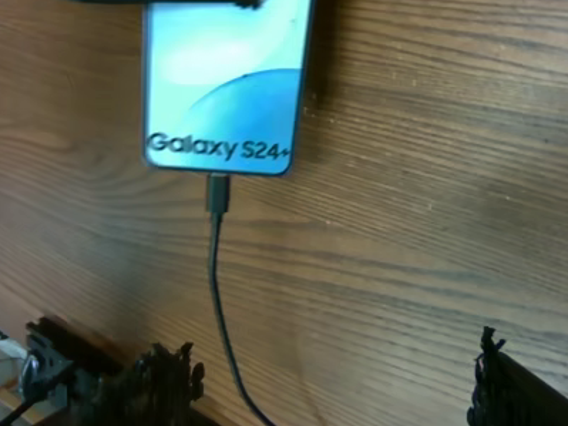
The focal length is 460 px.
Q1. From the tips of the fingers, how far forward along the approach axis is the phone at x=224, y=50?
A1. 5.8 inches.

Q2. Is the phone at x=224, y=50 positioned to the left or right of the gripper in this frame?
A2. Left.

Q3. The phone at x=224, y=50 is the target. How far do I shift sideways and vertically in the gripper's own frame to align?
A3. 2.0 inches to the left, 1.9 inches up.

